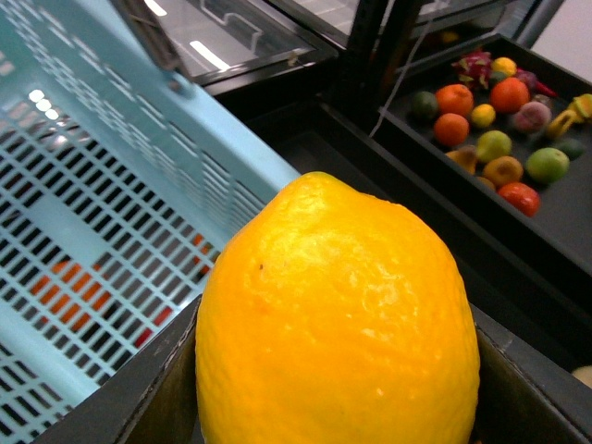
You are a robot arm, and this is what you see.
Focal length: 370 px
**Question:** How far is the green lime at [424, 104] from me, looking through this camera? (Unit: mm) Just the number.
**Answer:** 923

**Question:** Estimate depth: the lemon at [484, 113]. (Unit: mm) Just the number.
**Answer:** 949

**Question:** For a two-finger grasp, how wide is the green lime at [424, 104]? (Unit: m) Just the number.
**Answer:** 0.063

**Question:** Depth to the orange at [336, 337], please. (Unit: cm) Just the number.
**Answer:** 6.2

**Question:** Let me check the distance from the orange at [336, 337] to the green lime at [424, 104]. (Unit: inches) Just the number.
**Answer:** 38.3

